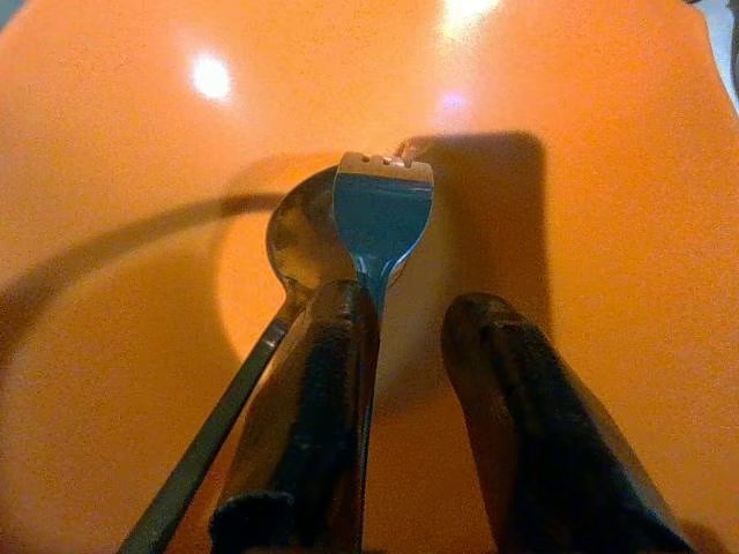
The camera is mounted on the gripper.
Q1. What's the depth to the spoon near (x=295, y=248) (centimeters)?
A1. 14.1 cm

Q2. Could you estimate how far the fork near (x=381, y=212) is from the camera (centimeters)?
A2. 12.9 cm

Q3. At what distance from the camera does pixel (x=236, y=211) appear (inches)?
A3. 5.6 in

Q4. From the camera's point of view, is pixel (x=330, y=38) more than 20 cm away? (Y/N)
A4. N

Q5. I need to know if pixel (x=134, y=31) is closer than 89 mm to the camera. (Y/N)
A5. N

